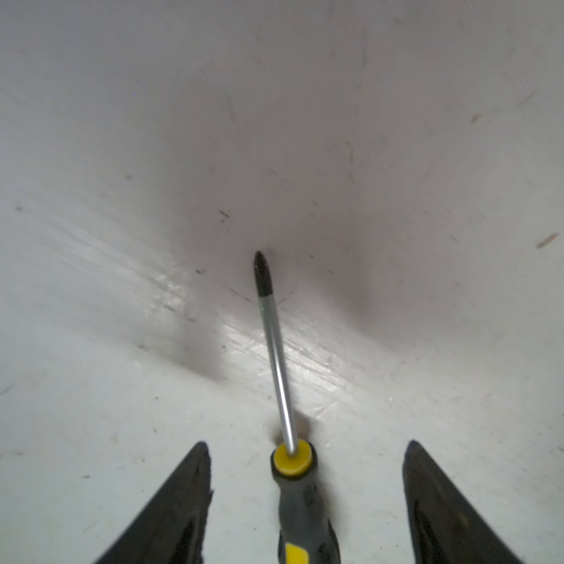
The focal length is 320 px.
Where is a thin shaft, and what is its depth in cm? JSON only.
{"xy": [261, 269], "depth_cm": 9.7}
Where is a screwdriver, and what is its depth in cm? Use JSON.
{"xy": [308, 543], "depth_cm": 12.3}
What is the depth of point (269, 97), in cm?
8.3
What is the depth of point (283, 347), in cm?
11.0
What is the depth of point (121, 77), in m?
0.08
